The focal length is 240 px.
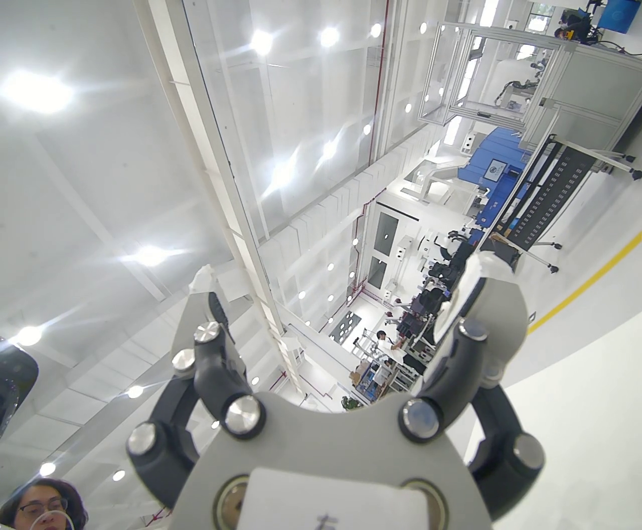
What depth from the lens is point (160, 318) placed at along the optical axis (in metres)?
3.01

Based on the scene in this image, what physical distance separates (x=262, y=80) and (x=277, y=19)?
68.5 cm

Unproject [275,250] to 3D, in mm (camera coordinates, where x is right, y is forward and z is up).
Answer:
(-831, 4032, -7)

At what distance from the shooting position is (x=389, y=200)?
6.57m

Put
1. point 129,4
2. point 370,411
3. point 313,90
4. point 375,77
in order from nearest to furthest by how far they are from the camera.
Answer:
point 370,411 → point 129,4 → point 313,90 → point 375,77

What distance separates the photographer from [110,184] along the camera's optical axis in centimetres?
225.2

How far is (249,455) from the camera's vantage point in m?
0.06

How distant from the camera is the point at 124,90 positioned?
2.06m

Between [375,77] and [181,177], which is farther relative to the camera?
[375,77]

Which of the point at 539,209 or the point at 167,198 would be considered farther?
the point at 167,198

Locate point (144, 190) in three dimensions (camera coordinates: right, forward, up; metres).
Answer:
(-2.008, 2.531, 0.654)

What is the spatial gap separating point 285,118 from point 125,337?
3.64m

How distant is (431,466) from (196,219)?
3594mm

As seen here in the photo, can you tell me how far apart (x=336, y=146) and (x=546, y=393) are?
4.68m

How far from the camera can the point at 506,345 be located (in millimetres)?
90

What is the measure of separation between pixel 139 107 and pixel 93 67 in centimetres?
47.0

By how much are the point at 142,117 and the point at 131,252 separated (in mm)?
1470

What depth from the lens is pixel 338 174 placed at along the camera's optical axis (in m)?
4.92

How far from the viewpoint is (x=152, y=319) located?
295.9 cm

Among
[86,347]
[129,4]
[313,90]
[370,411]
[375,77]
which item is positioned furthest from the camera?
[375,77]

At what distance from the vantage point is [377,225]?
707.2cm

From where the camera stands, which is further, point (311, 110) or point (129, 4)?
point (311, 110)

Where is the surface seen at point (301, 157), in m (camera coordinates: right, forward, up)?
(-0.402, 4.011, 1.557)
